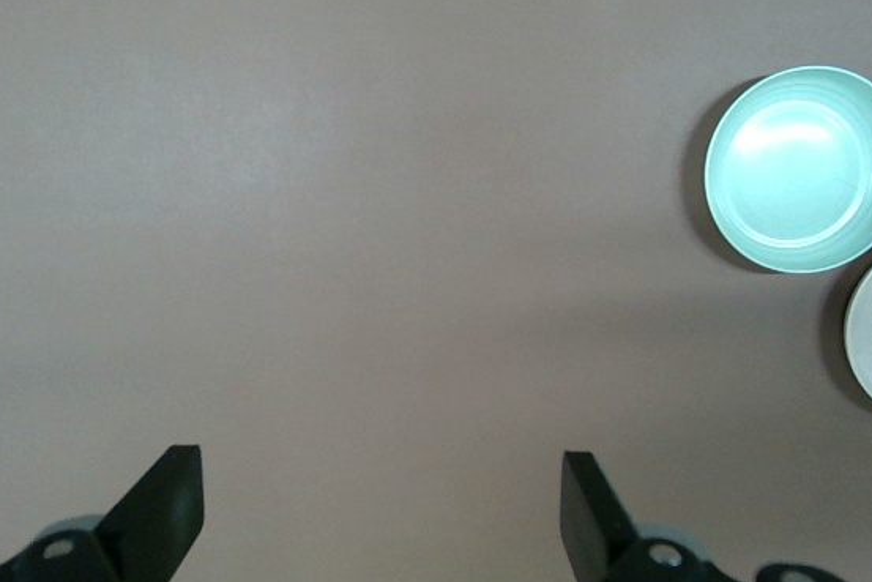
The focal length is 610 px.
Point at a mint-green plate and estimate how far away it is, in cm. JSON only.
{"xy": [811, 160], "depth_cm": 59.9}
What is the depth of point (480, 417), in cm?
64.5
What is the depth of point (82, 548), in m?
0.105
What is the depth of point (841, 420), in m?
0.638
